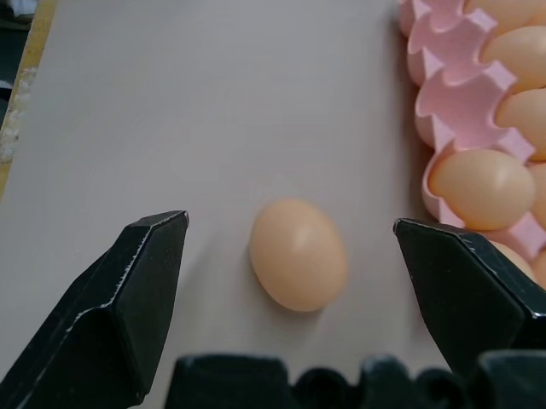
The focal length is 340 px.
- distance camera to pixel (499,188): 14.7 centimetres
- viewer distance to pixel (31,169): 15.4 centimetres
- camera distance pixel (476,32) minus pixel (51,96): 2.9 centimetres
- pixel (22,172) camera distance: 15.3 centimetres
